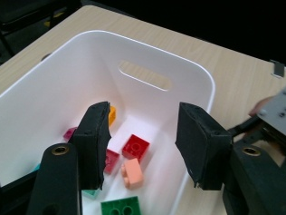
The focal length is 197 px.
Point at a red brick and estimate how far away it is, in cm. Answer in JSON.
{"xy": [135, 146], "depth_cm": 29.7}
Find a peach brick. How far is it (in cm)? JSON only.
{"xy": [132, 173], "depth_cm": 26.2}
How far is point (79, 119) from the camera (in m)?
0.334
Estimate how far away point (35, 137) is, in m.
0.259
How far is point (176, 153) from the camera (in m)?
0.303
